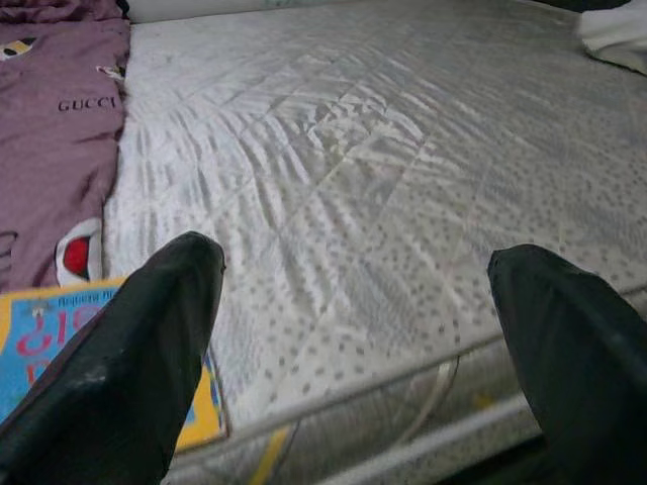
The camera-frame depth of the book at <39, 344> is 13.3 inches.
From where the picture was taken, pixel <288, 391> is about 12.9 inches away.
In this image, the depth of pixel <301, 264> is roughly 17.3 inches.
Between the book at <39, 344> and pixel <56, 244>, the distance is 5.2 inches.
